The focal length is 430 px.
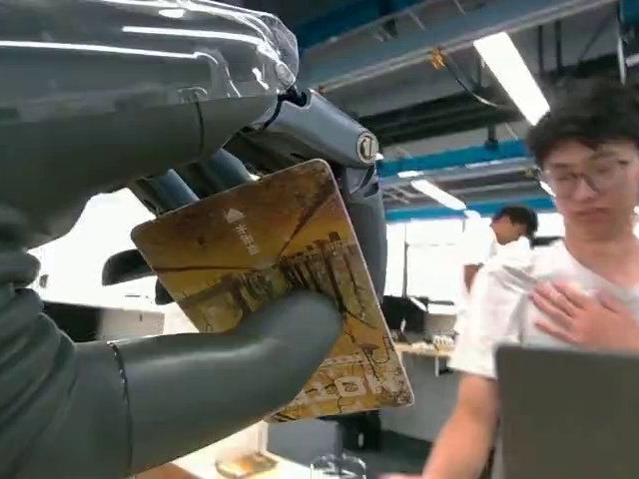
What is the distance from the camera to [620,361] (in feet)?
0.70

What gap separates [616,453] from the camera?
0.715 feet

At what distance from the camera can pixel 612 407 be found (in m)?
0.22

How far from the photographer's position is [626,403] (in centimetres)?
21.4

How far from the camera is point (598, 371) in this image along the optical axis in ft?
0.72

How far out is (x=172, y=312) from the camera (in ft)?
2.06

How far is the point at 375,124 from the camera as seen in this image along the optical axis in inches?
148.53

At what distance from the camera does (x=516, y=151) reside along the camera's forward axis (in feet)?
11.97
